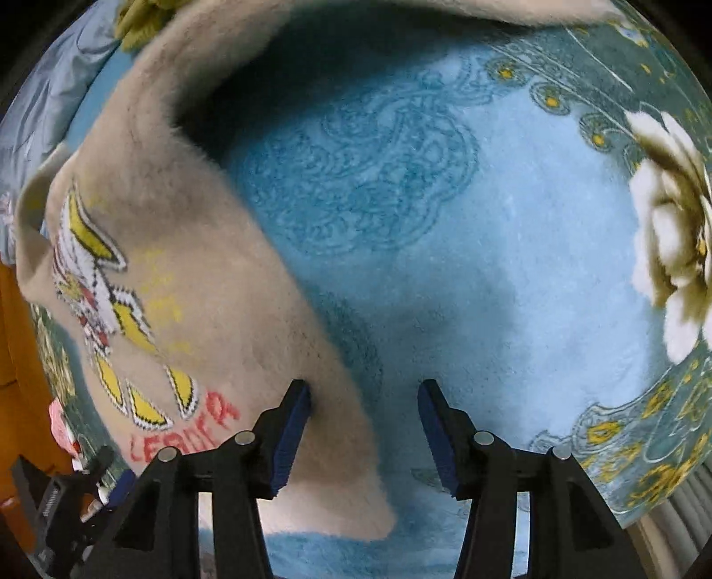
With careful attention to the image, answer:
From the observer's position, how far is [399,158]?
0.336ft

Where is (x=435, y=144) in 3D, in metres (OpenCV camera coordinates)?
(0.033, -0.067, 0.097)

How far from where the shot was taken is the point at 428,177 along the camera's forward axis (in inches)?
3.99

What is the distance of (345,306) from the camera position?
11.9 centimetres

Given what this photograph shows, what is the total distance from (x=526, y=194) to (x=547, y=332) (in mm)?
60

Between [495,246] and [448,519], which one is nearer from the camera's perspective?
[495,246]

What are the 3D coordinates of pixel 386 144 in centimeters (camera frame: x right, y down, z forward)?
(1.2, -6.8, 10.2)

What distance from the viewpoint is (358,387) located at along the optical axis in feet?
0.411

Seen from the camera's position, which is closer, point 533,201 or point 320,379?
point 533,201

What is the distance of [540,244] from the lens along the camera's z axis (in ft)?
0.311

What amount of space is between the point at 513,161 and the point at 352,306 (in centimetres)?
9.5

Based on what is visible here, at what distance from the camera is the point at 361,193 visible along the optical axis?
0.109 m

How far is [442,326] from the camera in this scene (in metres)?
0.111

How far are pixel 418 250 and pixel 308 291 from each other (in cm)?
5.1

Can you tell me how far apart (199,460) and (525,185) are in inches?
6.13

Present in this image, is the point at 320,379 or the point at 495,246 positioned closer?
the point at 495,246

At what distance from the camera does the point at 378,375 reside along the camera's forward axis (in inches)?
4.80

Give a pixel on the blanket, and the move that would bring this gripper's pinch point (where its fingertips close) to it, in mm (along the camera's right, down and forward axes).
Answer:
(445, 223), offset (34, -69, -26)
